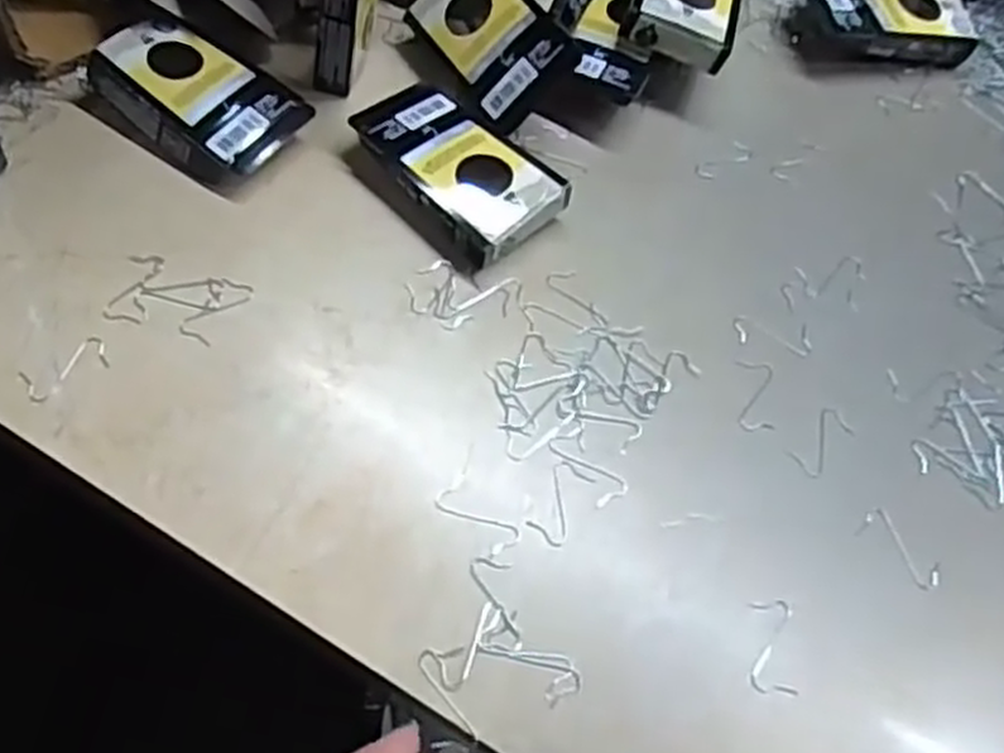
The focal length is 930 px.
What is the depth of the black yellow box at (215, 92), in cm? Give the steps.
Opposite edges: (103, 40), (276, 154)
Actual size ≈ 10.0 cm
Size in the image = √((276 - 103)² + (154 - 40)²) = 207 px
Depth = focal length · actual size / size in the image = 930 · 10.0 / 207 = 44.9 cm
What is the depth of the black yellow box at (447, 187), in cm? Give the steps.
Opposite edges: (392, 95), (530, 237)
Actual size ≈ 9.5 cm
Size in the image = √((530 - 392)² + (237 - 95)²) = 198 px
Depth = focal length · actual size / size in the image = 930 · 9.5 / 198 = 44.6 cm
